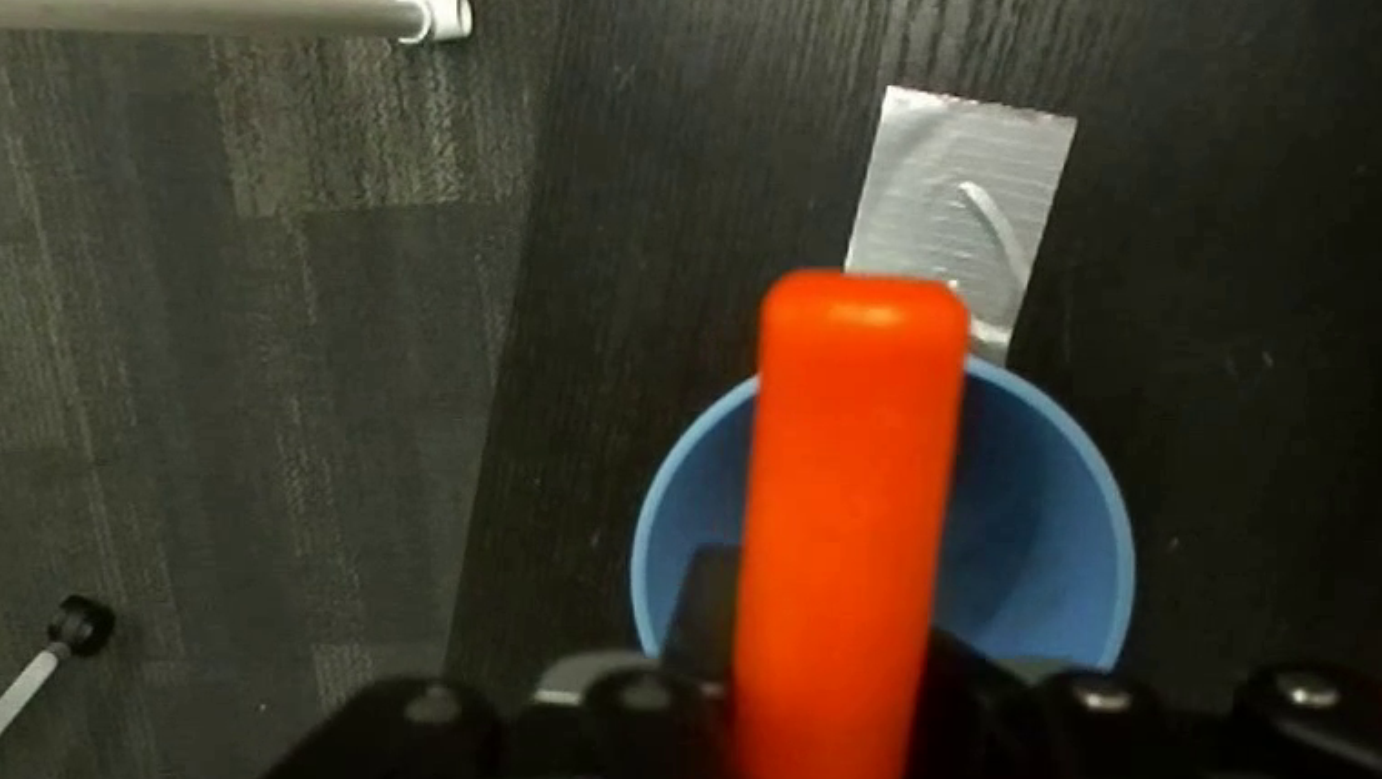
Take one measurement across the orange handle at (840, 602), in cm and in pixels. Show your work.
Physical size ~ 1.9 cm
Opposite edges: (739, 592), (930, 611)
Size in pixels = sqrt((930 - 739)**2 + (611 - 592)**2) = 192 px
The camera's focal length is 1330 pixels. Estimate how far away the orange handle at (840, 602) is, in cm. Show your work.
Distance from the camera = focal length * physical size / size in pixels = 1330 * 1.9 / 192 = 13.2 cm
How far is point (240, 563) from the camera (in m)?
1.254
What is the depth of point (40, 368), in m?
1.240
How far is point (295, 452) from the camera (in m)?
1.204
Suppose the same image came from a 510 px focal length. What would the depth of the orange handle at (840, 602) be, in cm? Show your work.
Distance from the camera = focal length * physical size / size in pixels = 510 * 1.9 / 192 = 5.0 cm
